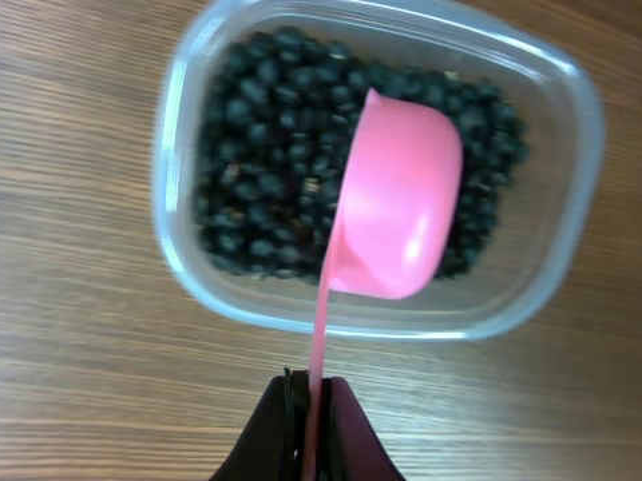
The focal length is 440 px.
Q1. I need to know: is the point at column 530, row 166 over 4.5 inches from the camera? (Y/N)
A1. Y

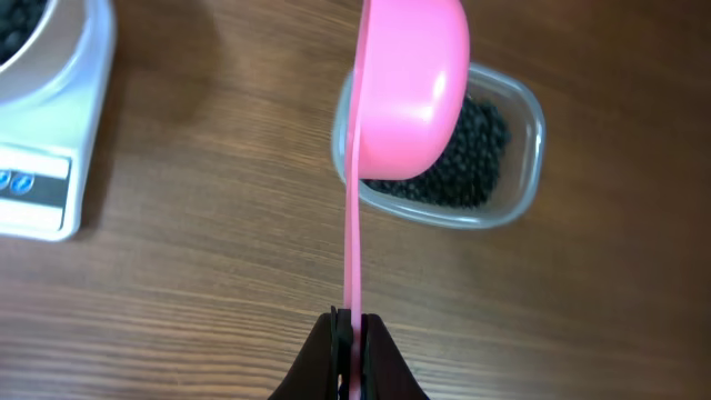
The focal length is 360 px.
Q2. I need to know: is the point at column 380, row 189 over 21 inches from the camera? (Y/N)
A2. N

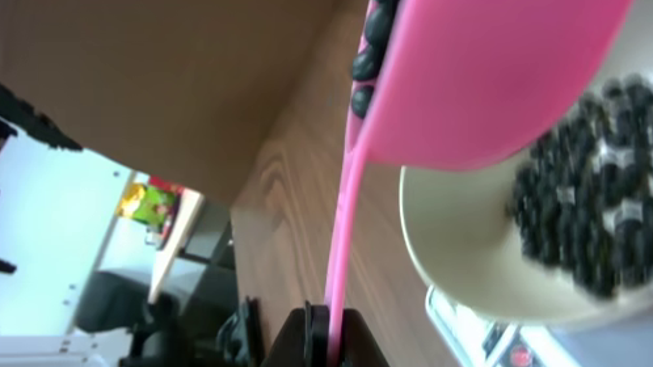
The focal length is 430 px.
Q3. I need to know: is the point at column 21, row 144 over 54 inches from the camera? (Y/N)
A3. Y

